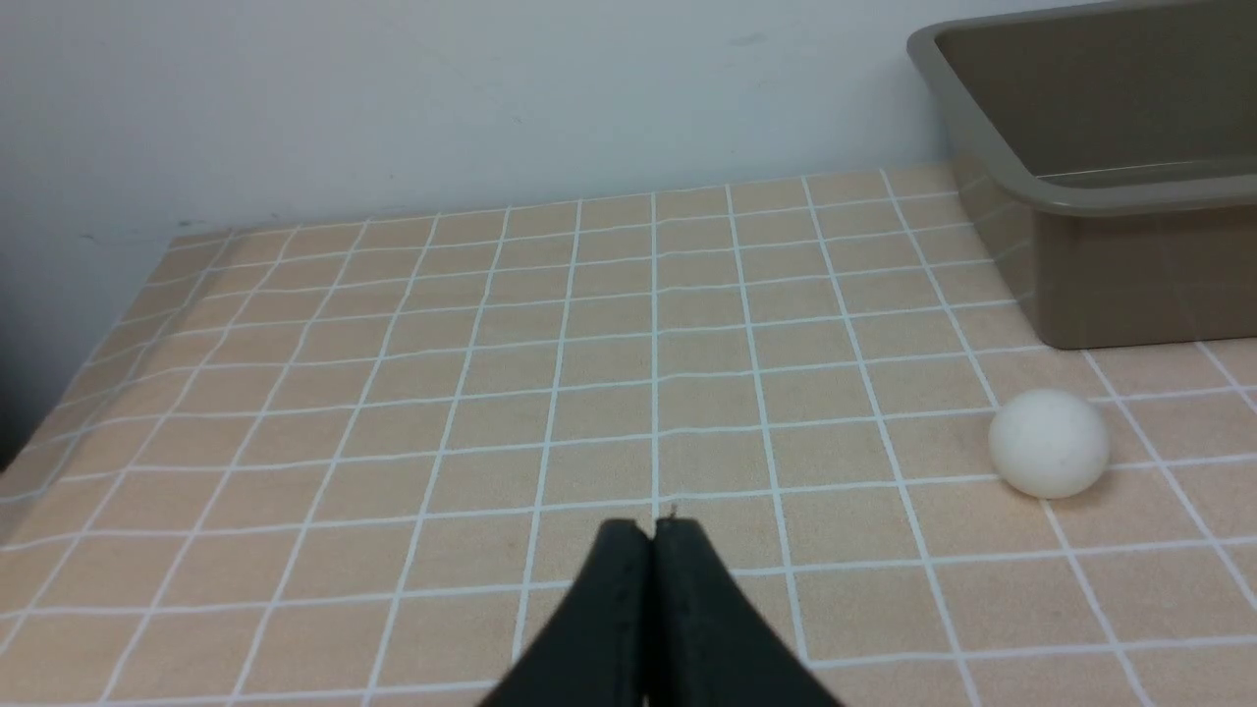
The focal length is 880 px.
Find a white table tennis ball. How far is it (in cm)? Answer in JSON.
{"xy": [1049, 435], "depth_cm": 31.9}
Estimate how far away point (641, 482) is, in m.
0.36
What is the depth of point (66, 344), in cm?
66.1
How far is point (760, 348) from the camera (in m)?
0.43
